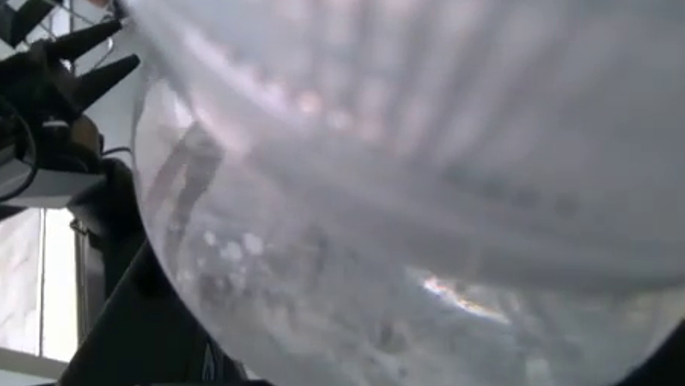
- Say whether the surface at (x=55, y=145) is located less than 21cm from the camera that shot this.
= no
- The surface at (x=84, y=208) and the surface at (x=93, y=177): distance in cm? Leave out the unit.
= 4.5
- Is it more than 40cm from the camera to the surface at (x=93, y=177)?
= yes
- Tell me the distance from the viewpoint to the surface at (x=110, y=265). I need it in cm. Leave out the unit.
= 56.0
